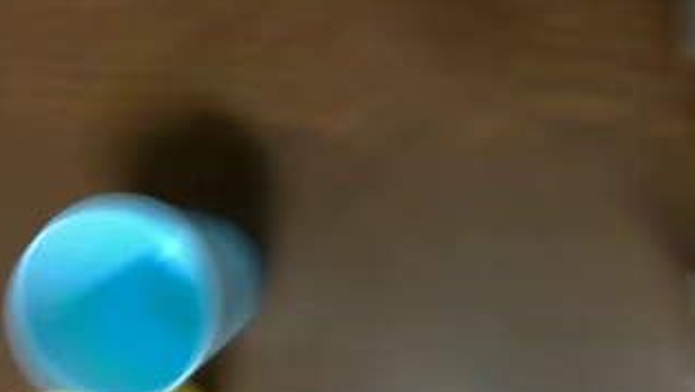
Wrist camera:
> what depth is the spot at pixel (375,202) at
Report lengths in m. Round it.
Approximately 0.35 m.
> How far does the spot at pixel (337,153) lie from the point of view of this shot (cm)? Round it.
Roughly 35 cm.
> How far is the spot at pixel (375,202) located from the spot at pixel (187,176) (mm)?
Close to 93 mm.
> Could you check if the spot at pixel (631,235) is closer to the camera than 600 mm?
Yes.
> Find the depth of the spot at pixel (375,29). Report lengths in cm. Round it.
The depth is 35 cm.
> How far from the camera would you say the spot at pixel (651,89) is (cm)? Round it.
The spot at pixel (651,89) sits about 32 cm away.
